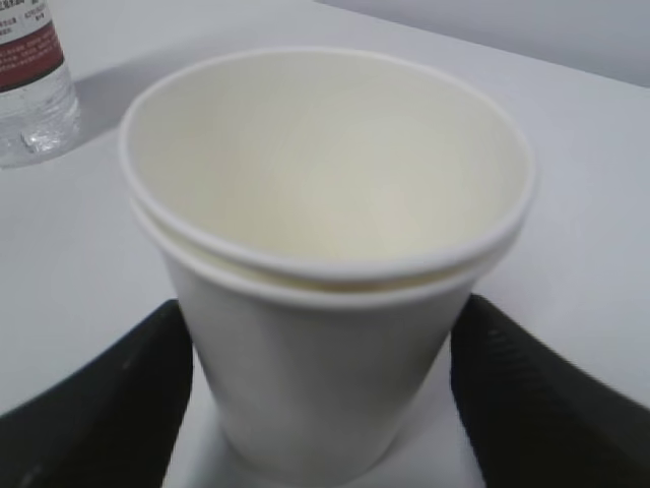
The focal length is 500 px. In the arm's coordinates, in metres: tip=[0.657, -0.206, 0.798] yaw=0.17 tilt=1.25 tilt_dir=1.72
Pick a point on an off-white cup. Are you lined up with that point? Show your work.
Off-white cup: at (328, 195)
Going straight down, the gripper lands at: (313, 408)
Gap right in the image: about 0.001 m
Gap up in the image: about 0.035 m
Image right, in the arm's axes = (cos(yaw), sin(yaw)) = (cos(0.17), sin(0.17)) = (0.986, 0.169)
Image up, in the arm's axes = (-sin(yaw), cos(yaw)) = (-0.169, 0.986)
Move = gap right * image right + gap up * image up = 0.001 * (0.986, 0.169) + 0.035 * (-0.169, 0.986) = (-0.005, 0.035) m
New position = tip + move = (0.657, -0.206) + (-0.005, 0.035) = (0.652, -0.171) m
Length of the move = sqrt((-0.005)^2 + 0.035^2) = 0.035 m
Lined up (within 0.02 m)? 0.035 >= 0.02, so no
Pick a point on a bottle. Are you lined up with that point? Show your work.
Bottle: at (39, 106)
Going straight down, the gripper lands at: (313, 408)
Gap right in the image: about -0.123 m
Gap up in the image: about 0.133 m
Image right, in the arm's axes = (cos(yaw), sin(yaw)) = (cos(0.17), sin(0.17)) = (0.986, 0.169)
Image up, in the arm's axes = (-sin(yaw), cos(yaw)) = (-0.169, 0.986)
Move = gap right * image right + gap up * image up = -0.123 * (0.986, 0.169) + 0.133 * (-0.169, 0.986) = (-0.144, 0.110) m
New position = tip + move = (0.657, -0.206) + (-0.144, 0.110) = (0.513, -0.096) m
Length of the move = sqrt((-0.144)^2 + 0.110^2) = 0.181 m
Lined up (within 0.02 m)? 0.181 >= 0.02, so no
